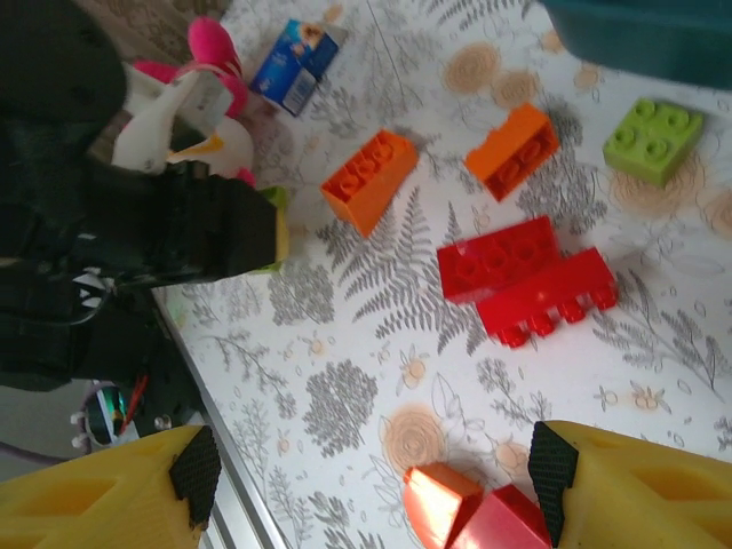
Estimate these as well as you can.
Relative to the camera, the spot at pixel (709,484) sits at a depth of 66 millimetres.
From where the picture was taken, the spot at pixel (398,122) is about 333 millimetres away.
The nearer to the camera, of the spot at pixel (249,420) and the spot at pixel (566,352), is the spot at pixel (566,352).
